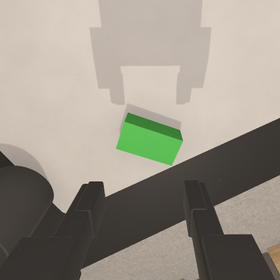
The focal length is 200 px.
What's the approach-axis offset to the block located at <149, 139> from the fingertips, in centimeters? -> 8.6
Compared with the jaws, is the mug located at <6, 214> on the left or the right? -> left
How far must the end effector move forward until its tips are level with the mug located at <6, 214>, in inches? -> 1.9
